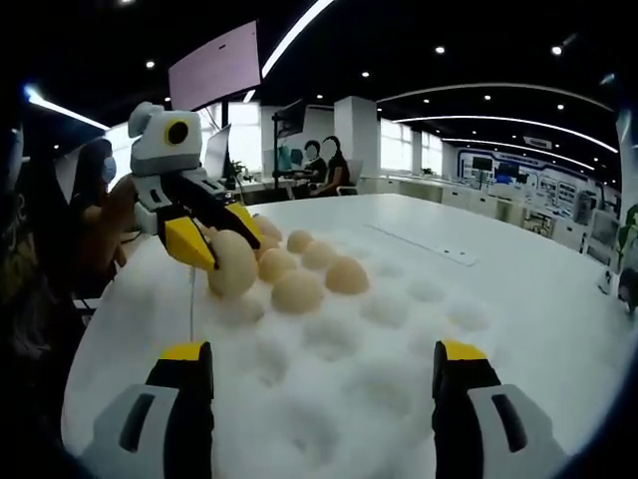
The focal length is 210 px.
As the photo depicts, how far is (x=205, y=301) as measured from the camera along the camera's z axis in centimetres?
16.7

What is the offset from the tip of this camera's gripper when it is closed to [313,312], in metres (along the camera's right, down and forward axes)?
(-0.018, -0.003, 0.036)

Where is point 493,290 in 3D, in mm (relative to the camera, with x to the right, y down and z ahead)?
(236, 59, 215)

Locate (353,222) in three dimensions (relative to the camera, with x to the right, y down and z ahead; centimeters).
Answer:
(8.1, -6.8, 54.6)

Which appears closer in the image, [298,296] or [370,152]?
[298,296]

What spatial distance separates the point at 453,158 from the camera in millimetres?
5942

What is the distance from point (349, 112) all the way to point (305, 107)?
279.6 centimetres

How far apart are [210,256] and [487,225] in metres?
0.812

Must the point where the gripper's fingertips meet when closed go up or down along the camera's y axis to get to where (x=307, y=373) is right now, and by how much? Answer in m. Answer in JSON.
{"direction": "down", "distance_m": 0.019}

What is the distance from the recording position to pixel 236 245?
13.9cm

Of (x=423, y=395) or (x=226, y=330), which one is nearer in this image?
(x=423, y=395)

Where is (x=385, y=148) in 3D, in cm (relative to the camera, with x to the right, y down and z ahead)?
(181.1, -287.6, 539.9)

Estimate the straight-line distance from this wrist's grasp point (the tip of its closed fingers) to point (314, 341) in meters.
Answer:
0.020

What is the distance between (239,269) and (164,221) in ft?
0.228

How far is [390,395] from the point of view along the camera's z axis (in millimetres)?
90

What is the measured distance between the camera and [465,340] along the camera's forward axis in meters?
0.118

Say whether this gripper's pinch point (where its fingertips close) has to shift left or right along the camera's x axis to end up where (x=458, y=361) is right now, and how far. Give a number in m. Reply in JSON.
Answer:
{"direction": "right", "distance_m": 0.051}

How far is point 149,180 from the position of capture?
14.4 cm

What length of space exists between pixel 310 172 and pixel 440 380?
2576mm

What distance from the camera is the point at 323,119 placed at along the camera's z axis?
473.6cm

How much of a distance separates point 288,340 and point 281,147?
2.046 metres

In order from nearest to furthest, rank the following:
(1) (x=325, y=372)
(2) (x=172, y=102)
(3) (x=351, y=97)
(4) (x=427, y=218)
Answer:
(1) (x=325, y=372) → (4) (x=427, y=218) → (2) (x=172, y=102) → (3) (x=351, y=97)

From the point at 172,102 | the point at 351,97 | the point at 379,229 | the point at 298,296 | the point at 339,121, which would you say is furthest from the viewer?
the point at 339,121

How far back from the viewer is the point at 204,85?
0.651 metres

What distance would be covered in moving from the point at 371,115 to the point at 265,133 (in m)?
2.474

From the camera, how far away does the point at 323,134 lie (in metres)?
4.848

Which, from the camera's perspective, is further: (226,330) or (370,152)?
(370,152)
